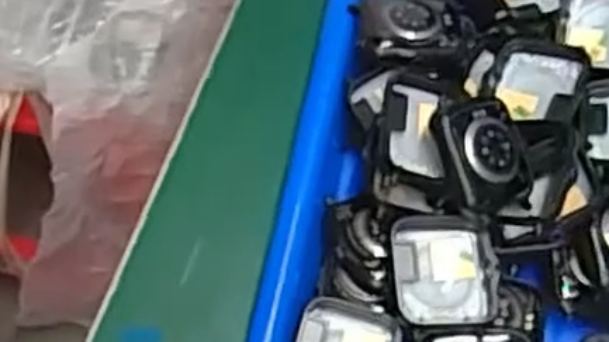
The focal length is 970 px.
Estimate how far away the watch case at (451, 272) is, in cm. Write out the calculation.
Edges: (391, 272), (500, 272)
Actual size ≈ 4.0 cm
Size in pixels = 500 - 391 = 109 px
Distance = focal length × actual size / size in pixels = 970 × 4.0 / 109 = 35.6 cm
